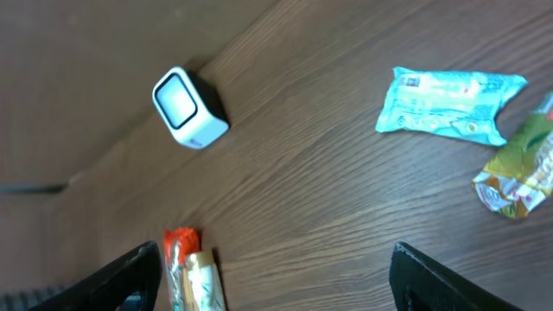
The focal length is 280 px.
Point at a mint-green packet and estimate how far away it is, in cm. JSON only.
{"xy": [442, 103], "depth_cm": 30.0}
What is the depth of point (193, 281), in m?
0.453
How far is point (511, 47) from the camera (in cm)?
29.6
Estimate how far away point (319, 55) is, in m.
0.423
